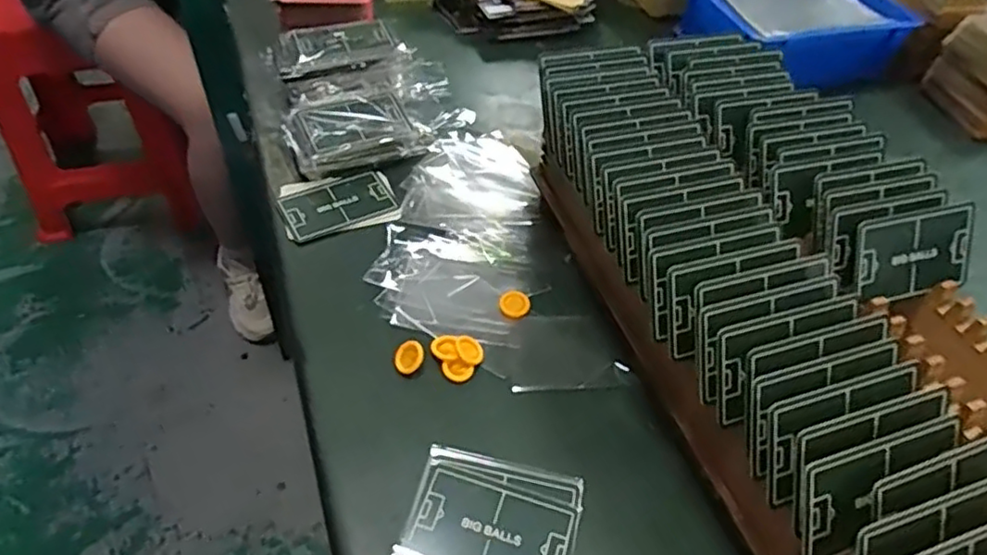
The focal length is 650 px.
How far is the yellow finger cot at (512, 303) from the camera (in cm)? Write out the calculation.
Opposite edges: (498, 304), (531, 304)
Actual size ≈ 2.3 cm
Size in the image = 531 − 498 = 33 px
Depth = focal length × actual size / size in the image = 650 × 2.3 / 33 = 45.3 cm
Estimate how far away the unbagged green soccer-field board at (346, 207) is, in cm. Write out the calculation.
Opposite edges: (281, 218), (392, 189)
Actual size ≈ 9.0 cm
Size in the image = √((392 − 281)² + (218 − 189)²) = 115 px
Depth = focal length × actual size / size in the image = 650 × 9.0 / 115 = 50.9 cm
